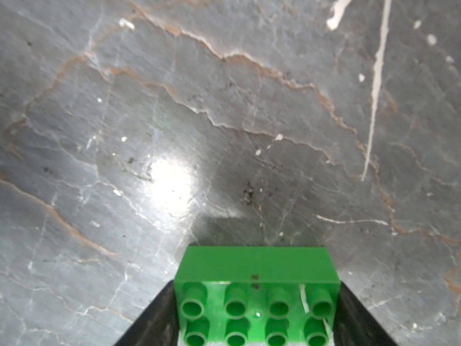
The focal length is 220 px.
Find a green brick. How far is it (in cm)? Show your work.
Pixel: (245, 291)
Edge pixels: (175, 297), (336, 298)
Span in the image = √((336 − 175)² + (298 − 297)²) = 161 px
Physical span ≈ 6.1 cm
Depth = focal length × physical span ÷ span in the image = 220 × 6.1 ÷ 161 = 8.3 cm
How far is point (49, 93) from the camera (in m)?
0.077
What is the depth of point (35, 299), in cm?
10.7
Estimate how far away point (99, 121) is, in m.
0.080
